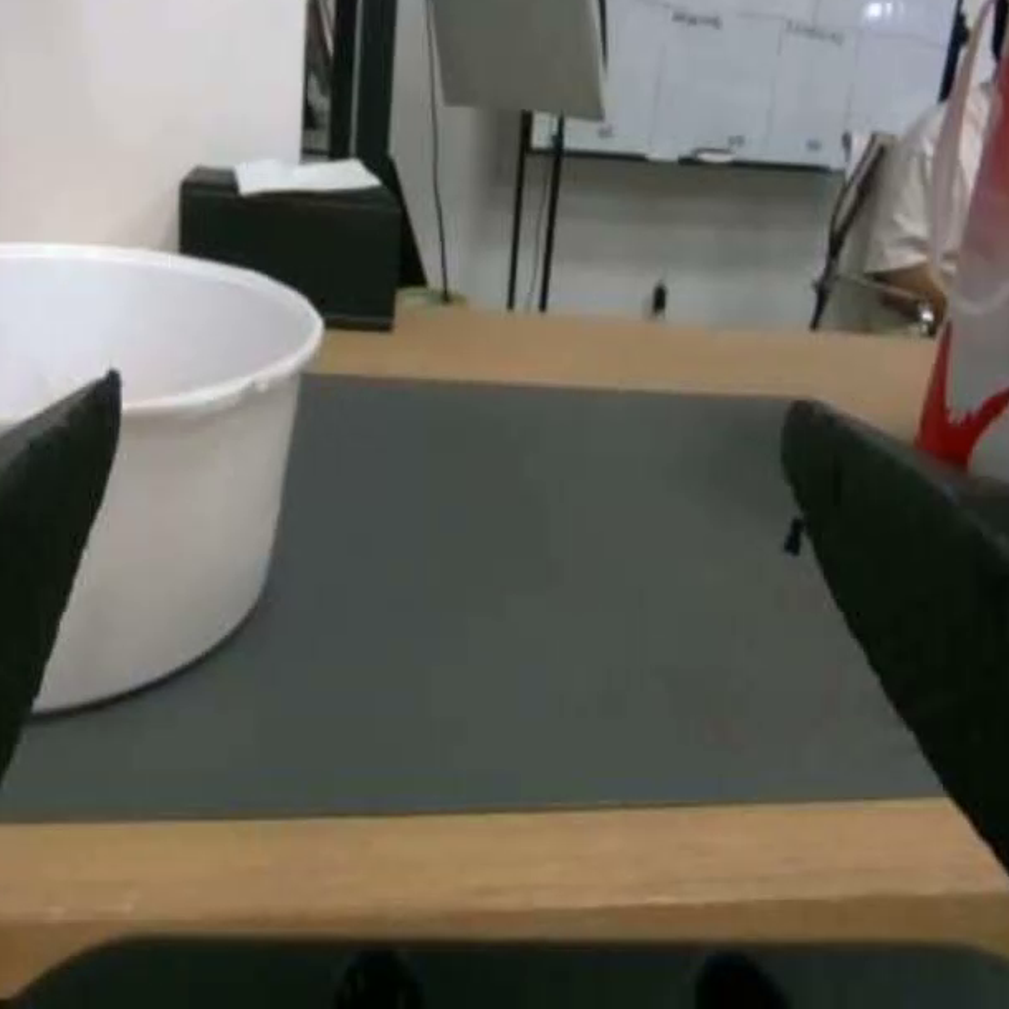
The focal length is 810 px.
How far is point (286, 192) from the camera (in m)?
0.713
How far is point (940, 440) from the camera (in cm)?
56.4
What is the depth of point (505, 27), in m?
1.893
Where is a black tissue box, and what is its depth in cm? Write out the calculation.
Position in the image: (329, 242)
Endpoints: (180, 237), (399, 262)
Apparent size = √((399 − 180)² + (262 − 237)²) = 220 px
True size ≈ 19.7 cm
Distance = focal length × true size / apparent size = 810 × 19.7 / 220 = 72.5 cm
